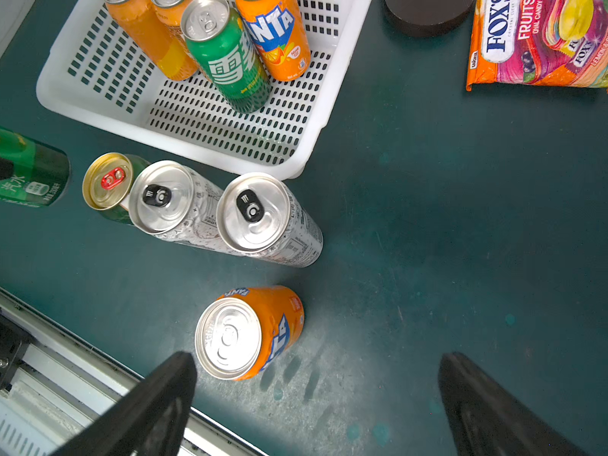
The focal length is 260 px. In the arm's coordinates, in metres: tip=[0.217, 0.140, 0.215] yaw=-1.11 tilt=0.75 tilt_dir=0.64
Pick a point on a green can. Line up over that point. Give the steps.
Green can: at (219, 43)
Where the gripper would land: (341, 323)
Offset right in the image: about -0.113 m
Offset up in the image: about 0.257 m
Image right, in the arm's axes = (cos(yaw), sin(yaw)) = (cos(-1.11), sin(-1.11)) = (0.445, -0.896)
Image up, in the arm's axes = (-sin(yaw), cos(yaw)) = (0.896, 0.445)
Move = offset right * image right + offset up * image up = -0.113 * (0.445, -0.896) + 0.257 * (0.896, 0.445) = (0.180, 0.216) m
Goal = tip + move = (0.217, 0.140) + (0.180, 0.216) = (0.397, 0.356) m
Distance to move = sqrt(0.180^2 + 0.216^2) = 0.281 m
Lined up before moving (within 0.02 m)? 0.281 >= 0.02, so no
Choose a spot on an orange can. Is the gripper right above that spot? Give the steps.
Orange can: at (249, 326)
Where the gripper would land: (341, 323)
Offset right in the image: about -0.062 m
Offset up in the image: about 0.005 m
Image right, in the arm's axes = (cos(yaw), sin(yaw)) = (cos(-1.11), sin(-1.11)) = (0.445, -0.896)
Image up, in the arm's axes = (-sin(yaw), cos(yaw)) = (0.896, 0.445)
Move = offset right * image right + offset up * image up = -0.062 * (0.445, -0.896) + 0.005 * (0.896, 0.445) = (-0.023, 0.058) m
Goal = tip + move = (0.217, 0.140) + (-0.023, 0.058) = (0.194, 0.198) m
Distance to move = sqrt((-0.023)^2 + 0.058^2) = 0.062 m
Lined up (within 0.02 m)? 0.062 >= 0.02, so no
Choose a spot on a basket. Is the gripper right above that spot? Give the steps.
Basket: at (100, 83)
Where the gripper would land: (341, 323)
Offset right in the image: about -0.311 m
Offset up in the image: about 0.280 m
Image right, in the arm's axes = (cos(yaw), sin(yaw)) = (cos(-1.11), sin(-1.11)) = (0.445, -0.896)
Image up, in the arm's axes = (-sin(yaw), cos(yaw)) = (0.896, 0.445)
Move = offset right * image right + offset up * image up = -0.311 * (0.445, -0.896) + 0.280 * (0.896, 0.445) = (0.112, 0.403) m
Goal = tip + move = (0.217, 0.140) + (0.112, 0.403) = (0.329, 0.543) m
Distance to move = sqrt(0.112^2 + 0.403^2) = 0.418 m
Lined up (within 0.02 m)? 0.418 >= 0.02, so no
